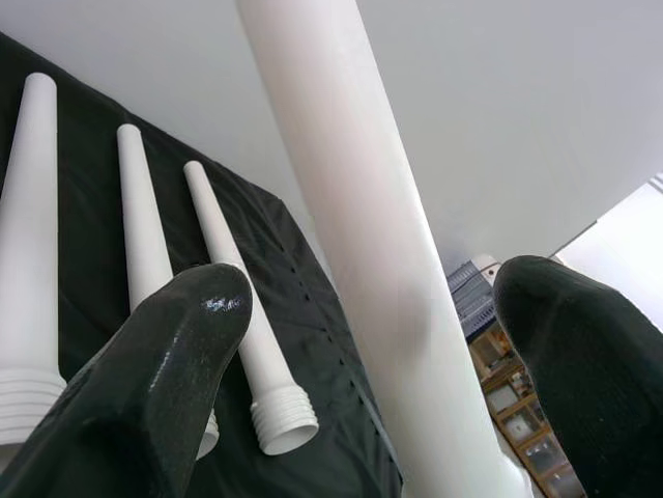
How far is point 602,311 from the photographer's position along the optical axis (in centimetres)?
7.0

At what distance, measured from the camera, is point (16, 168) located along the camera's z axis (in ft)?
1.020

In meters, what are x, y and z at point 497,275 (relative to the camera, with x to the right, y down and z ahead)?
(0.037, 0.006, 0.097)

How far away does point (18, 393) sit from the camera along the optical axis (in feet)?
0.605

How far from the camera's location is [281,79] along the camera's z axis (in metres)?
0.112

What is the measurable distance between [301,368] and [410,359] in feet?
1.155

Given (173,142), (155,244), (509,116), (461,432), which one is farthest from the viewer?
(509,116)

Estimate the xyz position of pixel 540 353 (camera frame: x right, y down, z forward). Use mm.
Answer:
(40, 21, 83)

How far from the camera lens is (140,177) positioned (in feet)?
1.383

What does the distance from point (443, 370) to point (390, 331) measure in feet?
0.054

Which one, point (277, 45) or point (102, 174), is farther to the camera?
point (102, 174)

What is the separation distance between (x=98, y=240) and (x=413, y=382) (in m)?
0.322

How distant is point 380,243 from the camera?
0.345ft

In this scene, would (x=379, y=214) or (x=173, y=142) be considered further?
(x=173, y=142)

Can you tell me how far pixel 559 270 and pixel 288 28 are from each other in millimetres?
88

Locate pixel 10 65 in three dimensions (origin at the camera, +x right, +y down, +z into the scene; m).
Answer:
(-0.326, -0.181, 0.413)

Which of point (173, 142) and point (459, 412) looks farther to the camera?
point (173, 142)

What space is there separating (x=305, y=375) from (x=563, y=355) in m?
0.380

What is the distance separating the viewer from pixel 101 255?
329 millimetres

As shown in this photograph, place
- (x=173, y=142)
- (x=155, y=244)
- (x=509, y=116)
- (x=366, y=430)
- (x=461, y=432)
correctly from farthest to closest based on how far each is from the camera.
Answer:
(x=509, y=116)
(x=173, y=142)
(x=366, y=430)
(x=155, y=244)
(x=461, y=432)

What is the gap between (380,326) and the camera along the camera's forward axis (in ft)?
0.345

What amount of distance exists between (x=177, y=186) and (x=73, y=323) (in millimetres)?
284

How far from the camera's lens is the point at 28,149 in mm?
329
